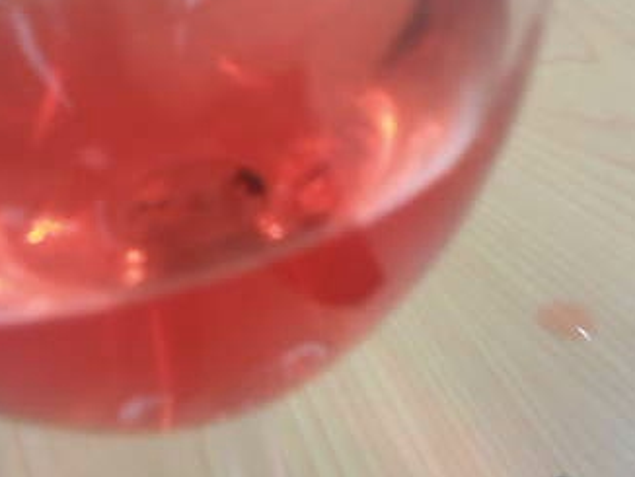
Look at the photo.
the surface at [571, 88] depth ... 0.30 metres.
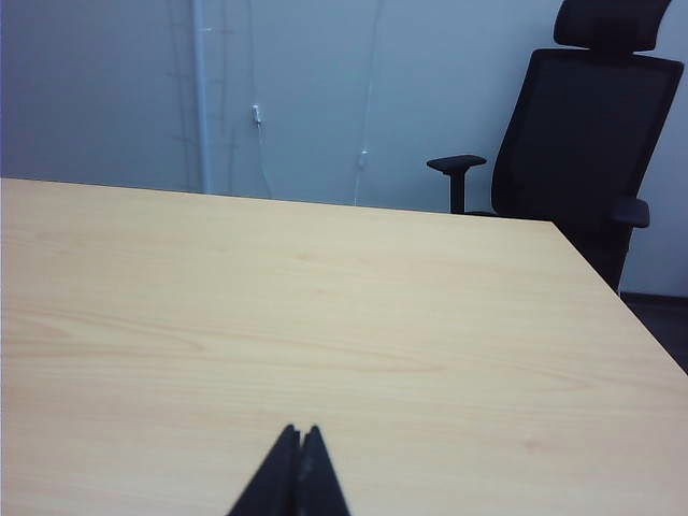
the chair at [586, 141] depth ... 1.43 metres.
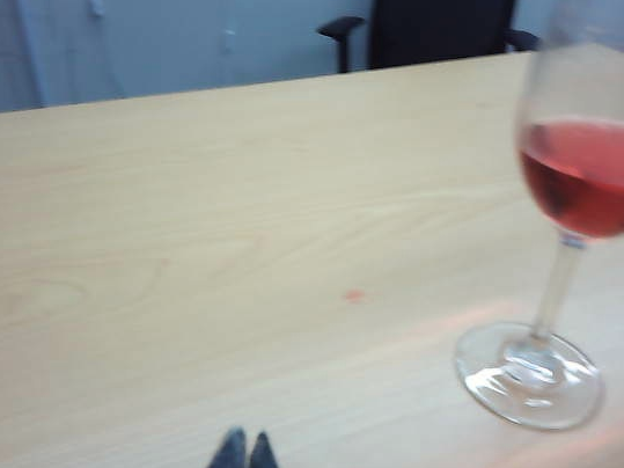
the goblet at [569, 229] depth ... 0.22 metres.
